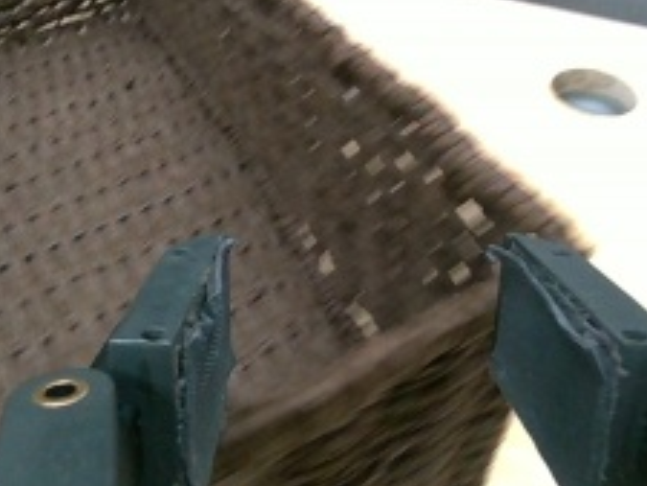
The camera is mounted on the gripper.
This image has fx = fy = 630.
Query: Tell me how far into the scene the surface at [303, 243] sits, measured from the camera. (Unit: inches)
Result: 10.7 inches.
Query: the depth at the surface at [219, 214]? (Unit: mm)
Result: 289 millimetres.
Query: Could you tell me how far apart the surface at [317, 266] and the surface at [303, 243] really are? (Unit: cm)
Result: 1.3 centimetres.
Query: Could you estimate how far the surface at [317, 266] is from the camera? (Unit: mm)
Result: 266 millimetres.
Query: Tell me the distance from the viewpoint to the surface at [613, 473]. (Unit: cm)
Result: 7.2 centimetres.
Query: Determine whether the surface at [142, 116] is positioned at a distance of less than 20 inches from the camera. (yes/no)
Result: Yes.
